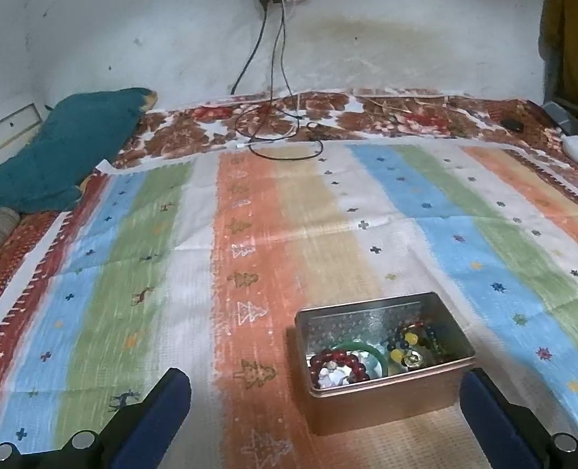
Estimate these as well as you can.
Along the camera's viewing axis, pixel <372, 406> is 0.228 m out.
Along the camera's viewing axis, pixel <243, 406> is 0.264 m out.
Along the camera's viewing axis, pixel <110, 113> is 0.883 m out.
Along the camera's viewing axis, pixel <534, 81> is 1.076 m out.
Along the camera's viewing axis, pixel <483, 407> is 0.078 m out.
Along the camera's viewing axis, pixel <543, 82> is 1.074 m out.
